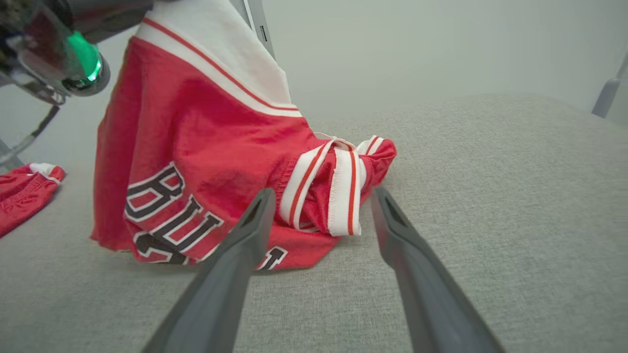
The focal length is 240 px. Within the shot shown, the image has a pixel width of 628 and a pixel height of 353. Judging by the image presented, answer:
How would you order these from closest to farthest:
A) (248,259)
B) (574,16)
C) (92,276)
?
(248,259)
(92,276)
(574,16)

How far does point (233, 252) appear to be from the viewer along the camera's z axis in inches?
2.90

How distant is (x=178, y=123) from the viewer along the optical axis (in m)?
0.158

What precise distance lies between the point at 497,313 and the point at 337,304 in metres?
0.096

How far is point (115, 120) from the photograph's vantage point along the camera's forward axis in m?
0.143

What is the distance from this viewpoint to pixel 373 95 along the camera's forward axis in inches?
27.03

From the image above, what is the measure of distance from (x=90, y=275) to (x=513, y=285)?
1.115 ft

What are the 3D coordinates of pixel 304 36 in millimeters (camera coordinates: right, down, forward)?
(-21, -352, 605)

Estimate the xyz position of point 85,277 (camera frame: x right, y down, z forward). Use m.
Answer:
(-0.210, 0.093, 0.213)

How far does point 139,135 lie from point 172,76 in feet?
0.136

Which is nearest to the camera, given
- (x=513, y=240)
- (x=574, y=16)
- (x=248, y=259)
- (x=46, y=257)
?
(x=248, y=259)

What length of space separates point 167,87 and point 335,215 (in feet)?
0.451

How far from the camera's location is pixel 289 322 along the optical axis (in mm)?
158

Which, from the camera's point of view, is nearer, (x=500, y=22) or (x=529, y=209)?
(x=529, y=209)

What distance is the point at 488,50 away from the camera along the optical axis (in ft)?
1.996

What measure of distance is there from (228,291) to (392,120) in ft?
1.131

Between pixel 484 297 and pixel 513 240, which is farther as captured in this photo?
pixel 513 240

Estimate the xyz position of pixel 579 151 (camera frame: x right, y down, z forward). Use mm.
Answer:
(277, -26, 239)

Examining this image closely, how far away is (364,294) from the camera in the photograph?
162 mm

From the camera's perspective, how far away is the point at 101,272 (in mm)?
213

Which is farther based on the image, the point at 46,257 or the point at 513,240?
the point at 46,257

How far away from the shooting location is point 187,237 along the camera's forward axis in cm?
16.9

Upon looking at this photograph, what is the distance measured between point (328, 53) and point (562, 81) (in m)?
0.662
